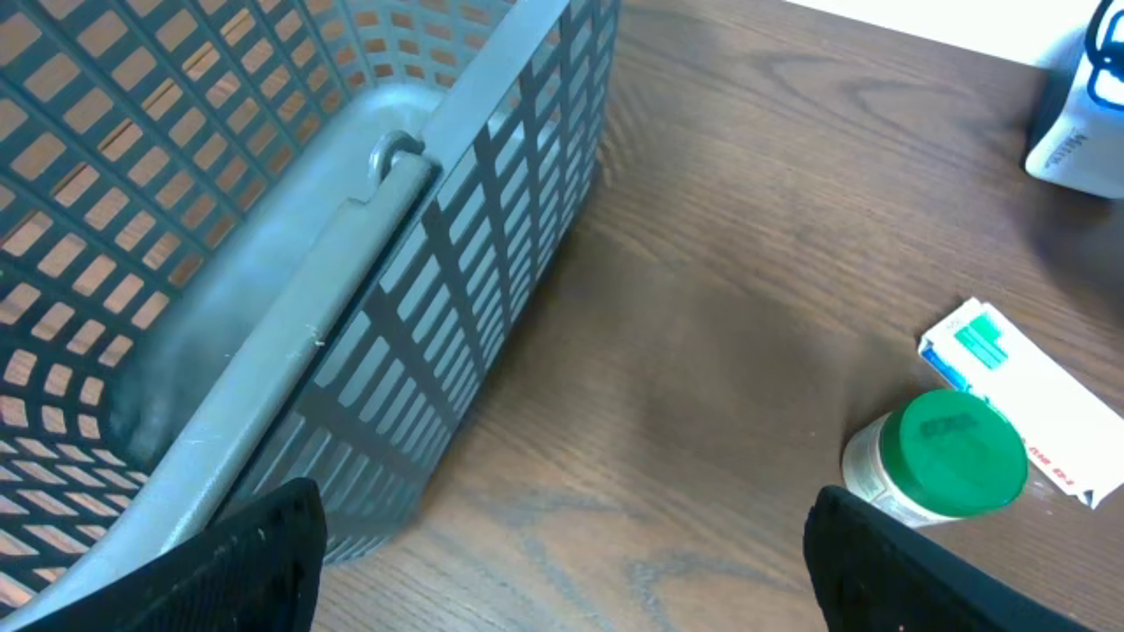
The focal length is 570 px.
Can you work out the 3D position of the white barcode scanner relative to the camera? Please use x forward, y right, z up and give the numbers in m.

(0.441, 0.398, 0.124)

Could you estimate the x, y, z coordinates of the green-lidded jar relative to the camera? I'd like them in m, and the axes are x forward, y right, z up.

(0.297, 0.194, -0.076)

